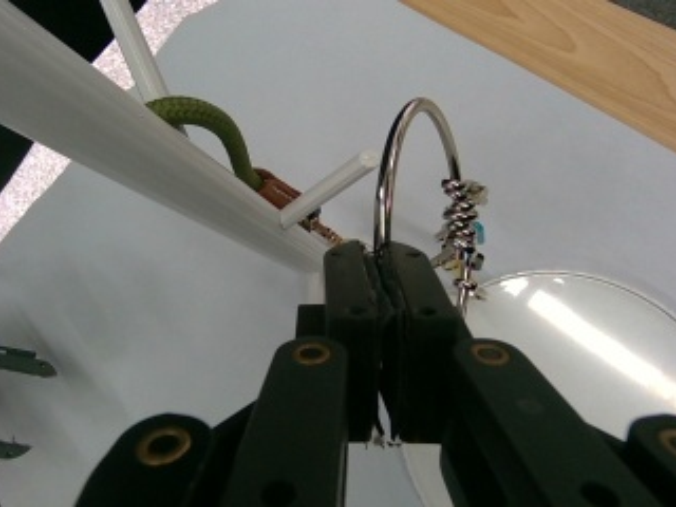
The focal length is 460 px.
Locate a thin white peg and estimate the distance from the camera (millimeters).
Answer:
(330, 189), 154 millimeters

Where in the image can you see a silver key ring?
(415, 159)

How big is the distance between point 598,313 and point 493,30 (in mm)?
217

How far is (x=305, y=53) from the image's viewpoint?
1.180 ft

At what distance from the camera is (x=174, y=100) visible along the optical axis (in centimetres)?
12.5

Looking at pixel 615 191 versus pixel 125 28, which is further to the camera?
pixel 615 191

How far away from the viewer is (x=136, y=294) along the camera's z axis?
361 millimetres

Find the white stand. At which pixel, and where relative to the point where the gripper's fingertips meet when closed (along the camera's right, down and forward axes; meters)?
(87,117), offset (-0.057, -0.034, -0.022)

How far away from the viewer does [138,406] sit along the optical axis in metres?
0.340

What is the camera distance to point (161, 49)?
0.408 metres

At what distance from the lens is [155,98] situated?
12.6 cm

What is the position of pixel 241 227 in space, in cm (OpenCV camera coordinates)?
(-3.3, -0.9, 15.7)

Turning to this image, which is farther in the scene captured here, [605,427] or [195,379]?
[195,379]

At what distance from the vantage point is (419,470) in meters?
0.261

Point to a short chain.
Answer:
[461,227]

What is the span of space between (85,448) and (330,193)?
12.55 inches

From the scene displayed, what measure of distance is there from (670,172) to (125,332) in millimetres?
386

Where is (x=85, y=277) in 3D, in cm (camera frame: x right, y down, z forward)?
(-21.1, 2.0, 38.0)

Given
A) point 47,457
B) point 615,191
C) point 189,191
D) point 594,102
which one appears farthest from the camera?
point 47,457

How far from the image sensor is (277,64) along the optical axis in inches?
14.39

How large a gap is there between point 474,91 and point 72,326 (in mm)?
359

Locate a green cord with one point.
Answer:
(208,121)
